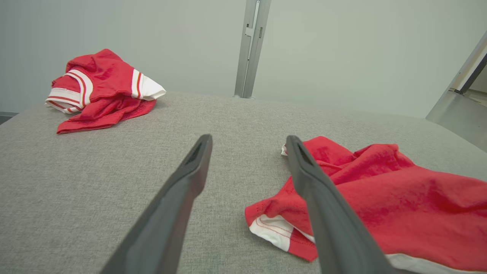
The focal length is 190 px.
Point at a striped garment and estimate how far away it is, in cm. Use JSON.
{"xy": [102, 87], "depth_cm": 29.4}
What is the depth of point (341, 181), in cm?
20.1
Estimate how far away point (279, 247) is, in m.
0.17
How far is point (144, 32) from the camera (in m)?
0.60
